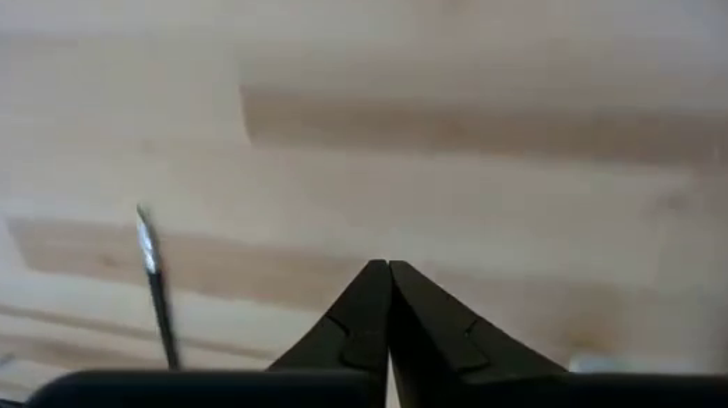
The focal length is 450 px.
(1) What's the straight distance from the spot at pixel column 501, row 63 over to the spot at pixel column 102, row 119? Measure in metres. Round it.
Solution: about 0.17 metres
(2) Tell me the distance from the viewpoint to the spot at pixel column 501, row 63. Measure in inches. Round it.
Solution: about 6 inches
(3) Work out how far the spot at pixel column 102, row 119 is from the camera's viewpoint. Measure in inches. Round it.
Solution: about 8 inches
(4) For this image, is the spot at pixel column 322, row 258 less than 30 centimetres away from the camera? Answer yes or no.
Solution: yes
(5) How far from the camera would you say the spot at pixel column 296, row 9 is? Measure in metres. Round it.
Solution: about 0.16 metres
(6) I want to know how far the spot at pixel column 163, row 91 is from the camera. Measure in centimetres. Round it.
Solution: about 18 centimetres
